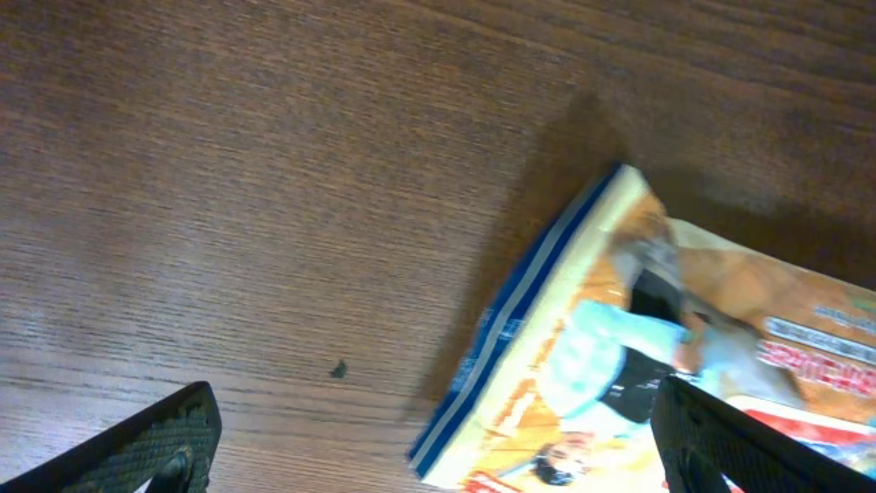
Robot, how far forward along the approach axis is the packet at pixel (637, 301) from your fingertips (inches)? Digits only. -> 1.6
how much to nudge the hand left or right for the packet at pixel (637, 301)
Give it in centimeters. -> right by 6.0
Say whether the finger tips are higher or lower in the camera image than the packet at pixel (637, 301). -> lower
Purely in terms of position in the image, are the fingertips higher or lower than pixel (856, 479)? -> higher
